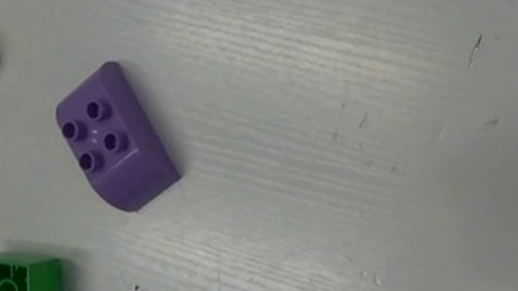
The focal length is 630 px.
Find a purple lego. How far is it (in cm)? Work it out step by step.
Location: (124, 162)
Opposite edges: (82, 85), (147, 202)
Size in the image = √((147 − 82)² + (202 − 85)²) = 134 px
Actual size ≈ 5.8 cm
Depth = focal length × actual size / size in the image = 630 × 5.8 / 134 = 27.3 cm
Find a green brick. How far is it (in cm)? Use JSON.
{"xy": [5, 288], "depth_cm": 30.3}
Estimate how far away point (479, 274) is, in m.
0.24
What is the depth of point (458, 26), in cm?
23.7
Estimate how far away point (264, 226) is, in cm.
27.3
